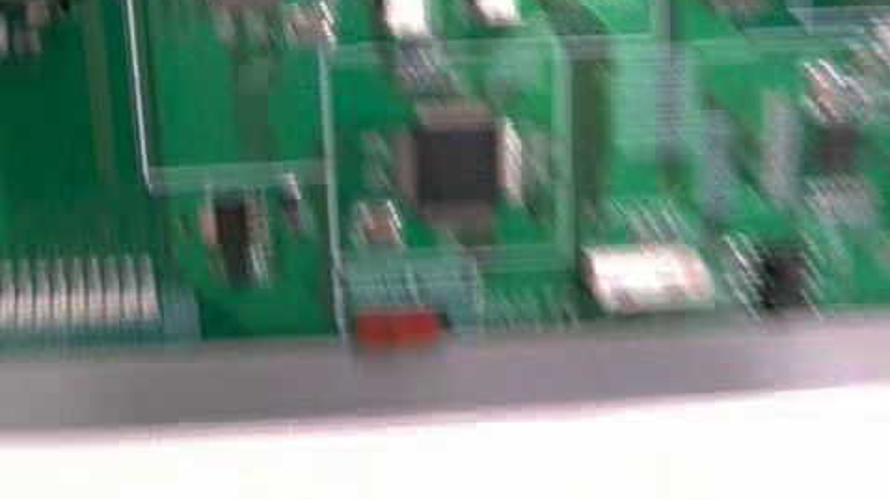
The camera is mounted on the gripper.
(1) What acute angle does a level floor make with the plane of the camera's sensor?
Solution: 9 deg.
